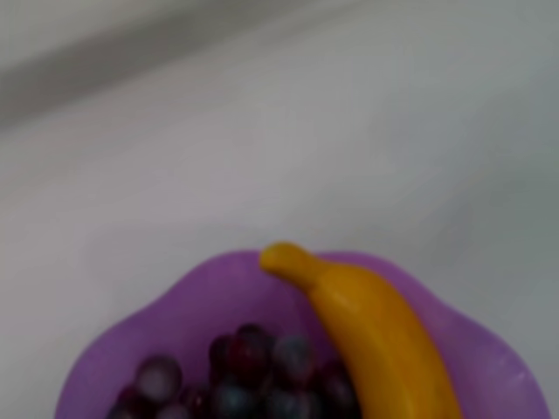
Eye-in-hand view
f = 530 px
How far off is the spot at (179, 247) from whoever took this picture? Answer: 29.9 centimeters
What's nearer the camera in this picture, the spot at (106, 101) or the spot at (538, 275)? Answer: The spot at (538, 275)
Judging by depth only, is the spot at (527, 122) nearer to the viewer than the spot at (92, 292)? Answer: No
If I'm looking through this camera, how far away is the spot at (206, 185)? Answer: 32.1 centimeters
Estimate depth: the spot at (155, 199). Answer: 31.6 centimeters
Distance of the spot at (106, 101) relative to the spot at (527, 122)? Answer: 27.6 centimeters
